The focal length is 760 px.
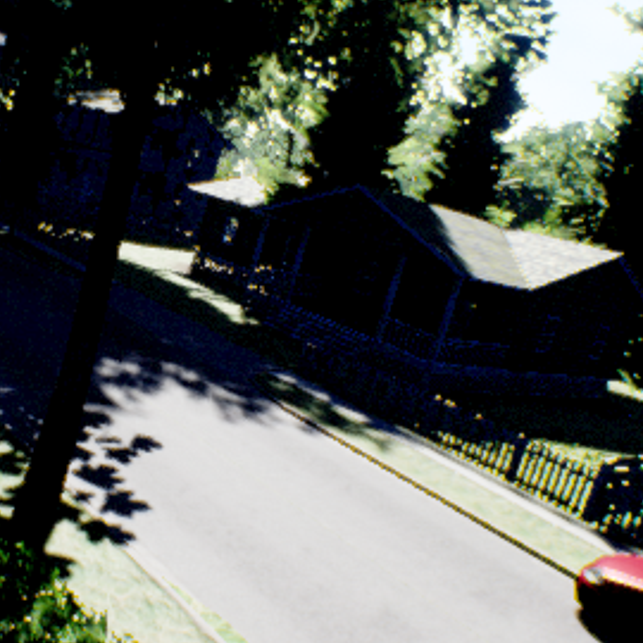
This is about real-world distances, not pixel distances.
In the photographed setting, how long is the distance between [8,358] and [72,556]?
8.85m

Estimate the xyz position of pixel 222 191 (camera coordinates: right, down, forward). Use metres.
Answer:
(-5.88, -7.54, 43.61)

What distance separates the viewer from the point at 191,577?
10934 mm

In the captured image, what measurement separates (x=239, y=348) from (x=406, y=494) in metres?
10.5

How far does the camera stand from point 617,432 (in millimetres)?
33358

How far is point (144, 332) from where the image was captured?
967 inches

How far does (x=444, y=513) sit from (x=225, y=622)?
26.4 ft

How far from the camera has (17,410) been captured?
574 inches

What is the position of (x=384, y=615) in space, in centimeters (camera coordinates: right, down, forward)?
(80, 431, 1194)

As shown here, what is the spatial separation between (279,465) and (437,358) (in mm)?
13638

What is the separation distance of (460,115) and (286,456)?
35.2m

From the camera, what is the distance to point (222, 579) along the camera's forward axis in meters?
11.2

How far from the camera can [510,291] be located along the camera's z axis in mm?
33034

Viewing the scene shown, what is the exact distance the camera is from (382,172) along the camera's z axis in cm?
4422

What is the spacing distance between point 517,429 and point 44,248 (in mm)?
21858

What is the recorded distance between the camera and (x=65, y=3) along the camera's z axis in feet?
154

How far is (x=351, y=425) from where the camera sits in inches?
839

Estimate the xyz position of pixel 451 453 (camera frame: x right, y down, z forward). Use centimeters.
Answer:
(318, 346, 2174)
